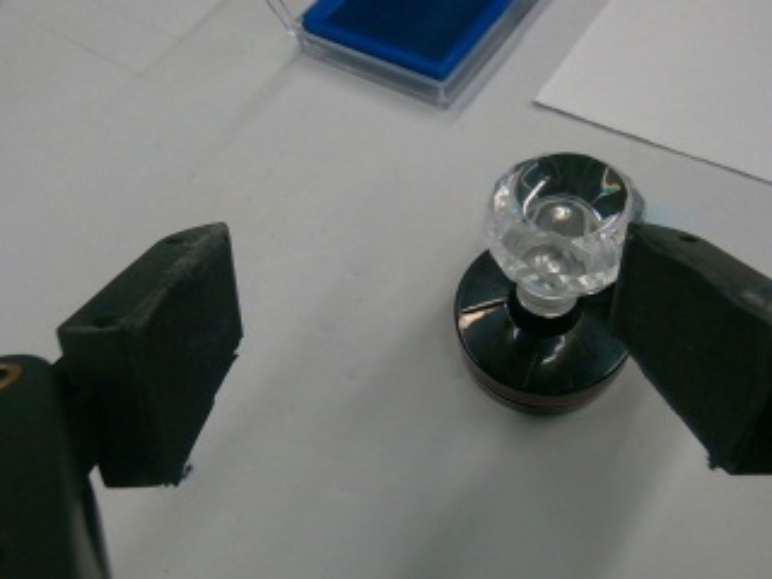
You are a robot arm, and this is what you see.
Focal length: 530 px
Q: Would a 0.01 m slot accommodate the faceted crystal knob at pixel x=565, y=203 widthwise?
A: No
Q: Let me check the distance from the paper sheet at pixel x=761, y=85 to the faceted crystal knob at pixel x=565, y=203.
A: 15.1 cm
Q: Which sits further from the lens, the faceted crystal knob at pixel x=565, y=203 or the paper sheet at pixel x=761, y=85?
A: The paper sheet
